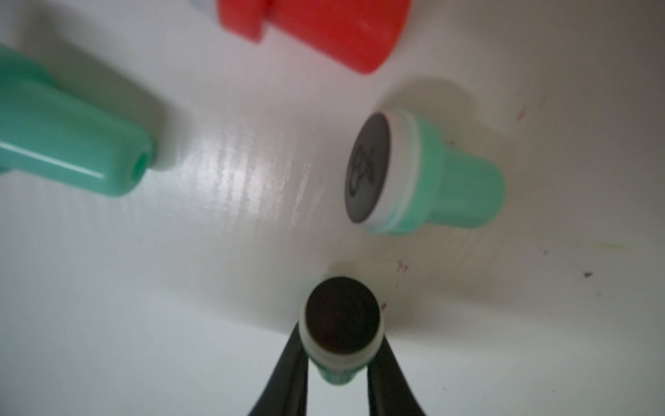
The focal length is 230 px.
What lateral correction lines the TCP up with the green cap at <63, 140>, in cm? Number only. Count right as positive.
-5.8
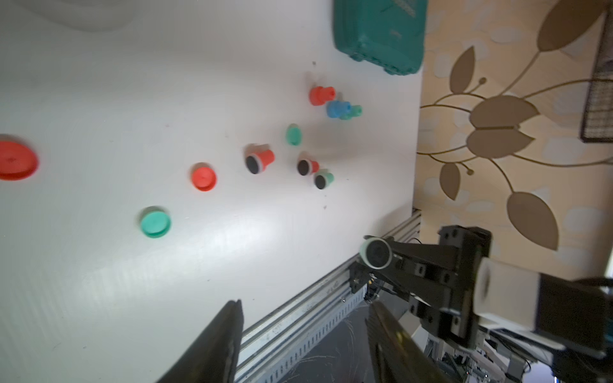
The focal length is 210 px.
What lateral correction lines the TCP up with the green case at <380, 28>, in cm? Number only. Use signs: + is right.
+12.0
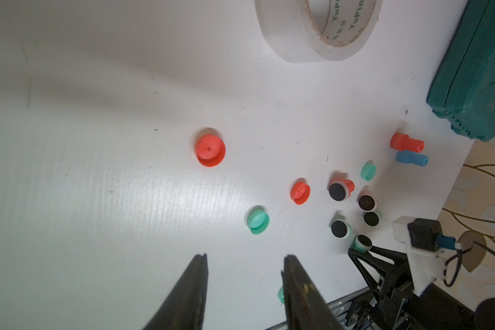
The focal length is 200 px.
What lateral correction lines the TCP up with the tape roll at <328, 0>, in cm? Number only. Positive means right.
+7.9
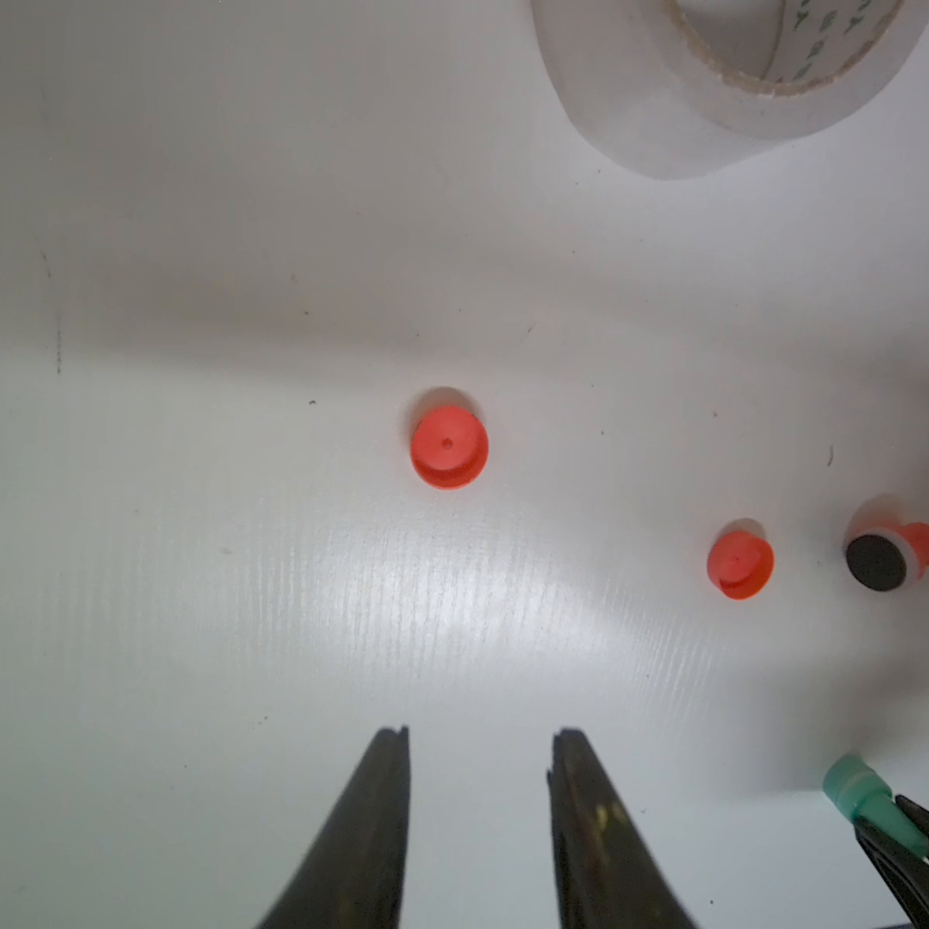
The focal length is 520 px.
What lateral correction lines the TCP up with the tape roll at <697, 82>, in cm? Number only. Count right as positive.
+5.1
